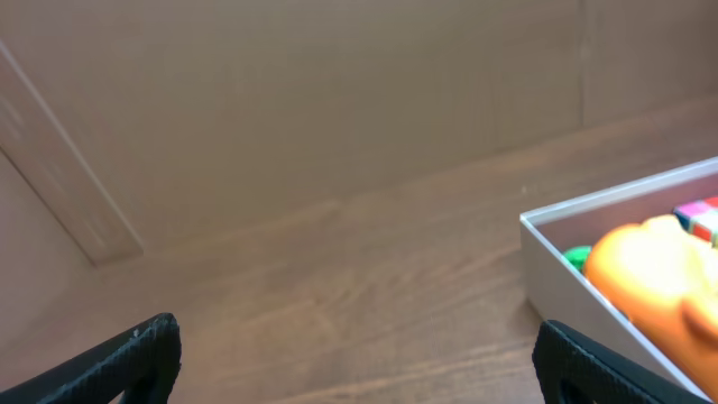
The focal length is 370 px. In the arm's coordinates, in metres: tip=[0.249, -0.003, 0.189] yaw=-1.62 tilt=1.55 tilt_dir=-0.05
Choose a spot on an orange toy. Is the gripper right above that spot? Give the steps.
Orange toy: pixel (651, 269)
Going straight down, the gripper lands: below the picture
Offset right in the picture ≈ 0.159 m
Offset up in the picture ≈ 0.111 m
Picture right, in the arm's axes = (cos(yaw), sin(yaw)) = (cos(-1.62), sin(-1.62)) = (-0.049, -0.999)
Picture up, in the arm's axes = (-sin(yaw), cos(yaw)) = (0.999, -0.049)
Move = offset right · picture right + offset up · picture up = 0.159 · (-0.049, -0.999) + 0.111 · (0.999, -0.049) = (0.103, -0.164) m
Target = tip + move = (0.249, -0.003) + (0.103, -0.164) = (0.352, -0.167) m
Distance to move = √(0.103² + (-0.164)²) = 0.194 m
Lined up (within 0.02 m)? 0.194 ≥ 0.02, so no
